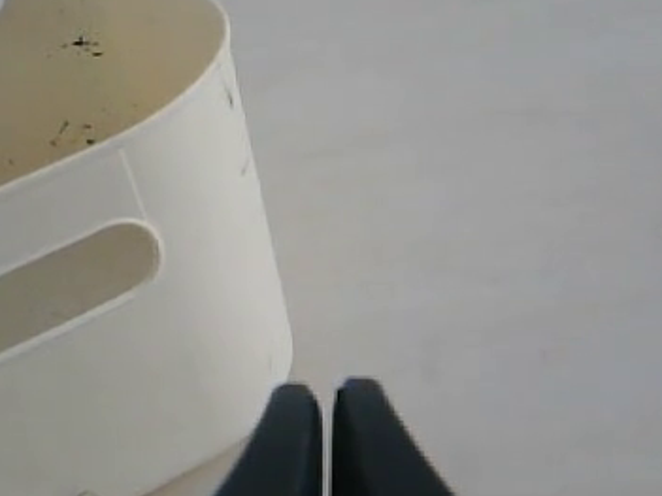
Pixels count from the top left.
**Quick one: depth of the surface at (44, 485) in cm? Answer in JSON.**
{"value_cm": 30.1}

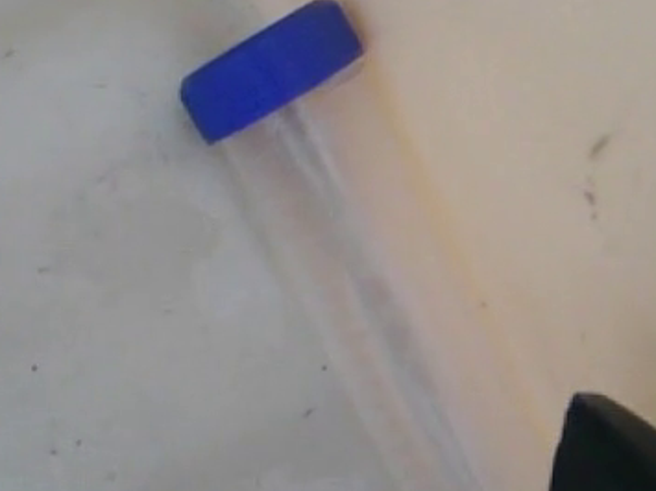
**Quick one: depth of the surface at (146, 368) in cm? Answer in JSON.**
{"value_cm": 18.2}

